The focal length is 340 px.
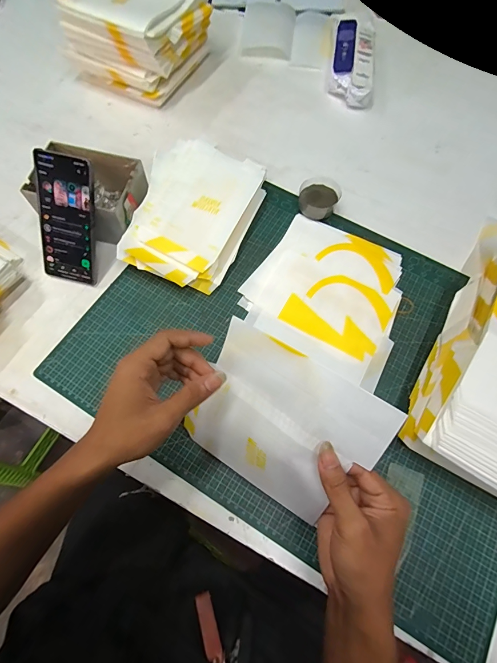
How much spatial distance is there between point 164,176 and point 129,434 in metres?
0.39

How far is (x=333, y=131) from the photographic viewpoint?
0.64 meters

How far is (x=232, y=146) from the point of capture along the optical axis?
2.028ft

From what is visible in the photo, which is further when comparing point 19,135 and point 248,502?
point 19,135

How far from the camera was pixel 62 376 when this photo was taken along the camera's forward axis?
1.463 ft

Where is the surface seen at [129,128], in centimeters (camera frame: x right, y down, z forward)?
(-21.6, -37.1, 62.8)

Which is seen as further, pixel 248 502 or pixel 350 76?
pixel 350 76

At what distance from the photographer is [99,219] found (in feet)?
1.54

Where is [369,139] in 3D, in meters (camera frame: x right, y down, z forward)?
(0.224, -0.356, 0.638)

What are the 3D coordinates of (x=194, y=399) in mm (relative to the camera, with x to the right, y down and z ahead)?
(-47, 59, 299)

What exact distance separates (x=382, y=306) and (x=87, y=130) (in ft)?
1.98

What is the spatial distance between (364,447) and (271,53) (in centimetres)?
81.6

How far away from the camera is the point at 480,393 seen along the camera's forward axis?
0.34 m

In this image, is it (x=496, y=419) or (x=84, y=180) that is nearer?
(x=496, y=419)

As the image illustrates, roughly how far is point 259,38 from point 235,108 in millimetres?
228

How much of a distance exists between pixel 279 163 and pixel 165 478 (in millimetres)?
536

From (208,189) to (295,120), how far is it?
27.6 cm

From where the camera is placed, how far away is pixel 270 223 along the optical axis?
1.799ft

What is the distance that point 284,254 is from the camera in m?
0.52

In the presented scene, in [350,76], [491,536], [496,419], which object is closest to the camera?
[496,419]

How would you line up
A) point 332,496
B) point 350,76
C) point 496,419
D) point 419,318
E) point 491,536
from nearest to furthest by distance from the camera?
point 332,496, point 496,419, point 491,536, point 419,318, point 350,76

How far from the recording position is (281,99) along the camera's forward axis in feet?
2.19

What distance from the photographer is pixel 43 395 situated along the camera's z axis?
439 millimetres
